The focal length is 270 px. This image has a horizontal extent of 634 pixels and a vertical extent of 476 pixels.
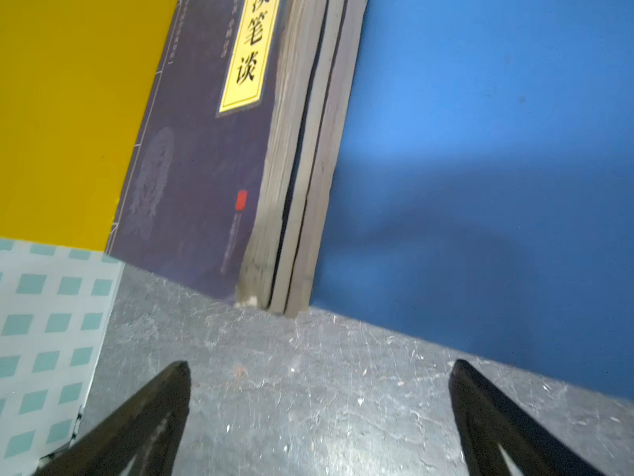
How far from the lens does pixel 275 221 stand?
0.110 metres

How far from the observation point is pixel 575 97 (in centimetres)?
10.4

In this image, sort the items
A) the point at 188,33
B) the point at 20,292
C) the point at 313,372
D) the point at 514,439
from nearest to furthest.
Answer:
the point at 514,439 < the point at 188,33 < the point at 313,372 < the point at 20,292

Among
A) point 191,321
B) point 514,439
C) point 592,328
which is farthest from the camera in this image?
point 191,321

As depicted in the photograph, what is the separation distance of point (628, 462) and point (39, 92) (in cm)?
40.4

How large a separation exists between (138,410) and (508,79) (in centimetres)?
17.5

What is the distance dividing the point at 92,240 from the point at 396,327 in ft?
0.603

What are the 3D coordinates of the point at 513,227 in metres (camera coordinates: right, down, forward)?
(0.079, -0.004, 0.106)

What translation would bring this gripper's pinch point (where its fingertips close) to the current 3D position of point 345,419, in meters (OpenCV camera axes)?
(0.026, 0.113, 0.161)

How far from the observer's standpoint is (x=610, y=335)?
0.291 ft

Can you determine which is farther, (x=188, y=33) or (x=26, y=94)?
(x=188, y=33)

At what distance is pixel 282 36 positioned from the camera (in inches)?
4.53

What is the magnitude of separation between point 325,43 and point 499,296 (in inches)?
5.09

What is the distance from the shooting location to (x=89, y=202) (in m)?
0.162

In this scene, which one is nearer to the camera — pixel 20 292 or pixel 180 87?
pixel 180 87

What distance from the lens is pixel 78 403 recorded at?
515 mm

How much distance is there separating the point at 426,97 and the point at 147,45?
0.185m

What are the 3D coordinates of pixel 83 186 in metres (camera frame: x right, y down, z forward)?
(-0.139, -0.029, 0.158)

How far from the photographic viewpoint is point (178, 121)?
0.154 metres

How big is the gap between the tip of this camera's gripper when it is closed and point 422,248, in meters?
0.068

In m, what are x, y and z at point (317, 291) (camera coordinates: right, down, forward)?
(0.000, 0.026, 0.139)

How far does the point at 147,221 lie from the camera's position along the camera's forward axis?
150 millimetres

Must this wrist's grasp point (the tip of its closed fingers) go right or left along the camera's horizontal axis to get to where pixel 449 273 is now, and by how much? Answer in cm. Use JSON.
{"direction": "right", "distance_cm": 5.5}

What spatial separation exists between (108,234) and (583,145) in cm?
25.0

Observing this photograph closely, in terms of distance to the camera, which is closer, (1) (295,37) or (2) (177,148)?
(1) (295,37)

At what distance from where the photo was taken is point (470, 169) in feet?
0.383

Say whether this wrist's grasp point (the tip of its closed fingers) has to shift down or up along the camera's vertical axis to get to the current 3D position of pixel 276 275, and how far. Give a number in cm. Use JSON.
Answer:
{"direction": "up", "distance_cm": 3.4}
